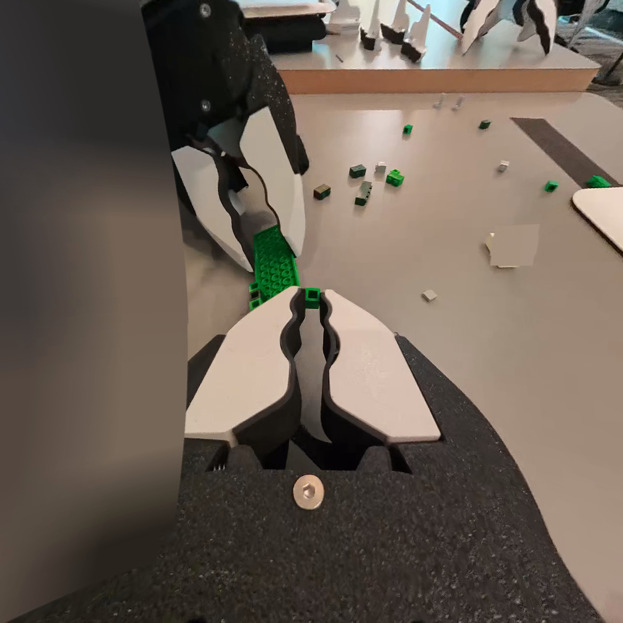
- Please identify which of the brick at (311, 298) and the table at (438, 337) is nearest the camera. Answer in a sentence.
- That would be the brick.
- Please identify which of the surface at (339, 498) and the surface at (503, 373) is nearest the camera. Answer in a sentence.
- That would be the surface at (339, 498).
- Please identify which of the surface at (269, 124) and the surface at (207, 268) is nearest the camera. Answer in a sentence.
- That would be the surface at (269, 124).
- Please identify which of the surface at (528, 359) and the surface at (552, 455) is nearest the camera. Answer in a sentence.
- That would be the surface at (552, 455).
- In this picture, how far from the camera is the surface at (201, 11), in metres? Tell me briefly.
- Looks like 0.142 m.
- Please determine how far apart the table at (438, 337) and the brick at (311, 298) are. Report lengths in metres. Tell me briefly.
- About 0.105 m apart.
